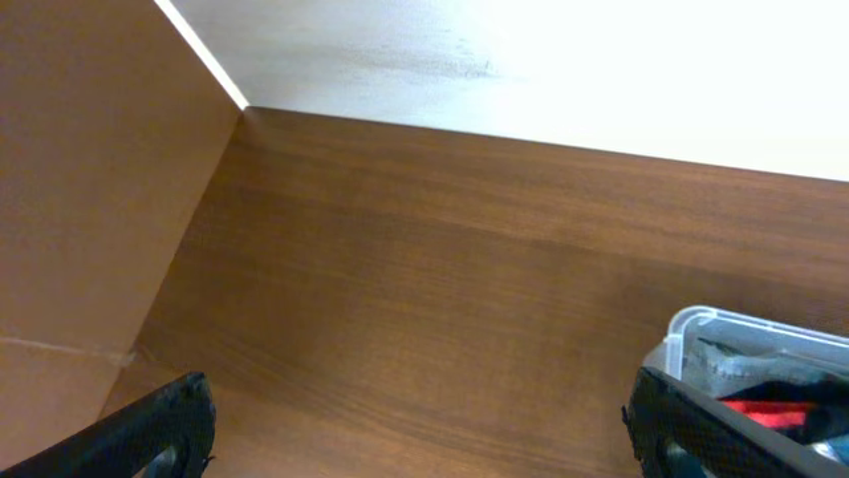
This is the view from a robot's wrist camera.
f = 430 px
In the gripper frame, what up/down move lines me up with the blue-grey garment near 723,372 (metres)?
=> down by 0.205
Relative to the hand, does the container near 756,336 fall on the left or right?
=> right
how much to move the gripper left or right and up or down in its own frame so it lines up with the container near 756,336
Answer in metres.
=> right by 0.289 and down by 0.168
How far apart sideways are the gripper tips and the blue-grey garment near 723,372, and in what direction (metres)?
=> right by 0.268
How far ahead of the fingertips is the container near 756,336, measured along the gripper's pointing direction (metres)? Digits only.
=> 0.228
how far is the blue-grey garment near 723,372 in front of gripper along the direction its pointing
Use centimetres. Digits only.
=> 22.4
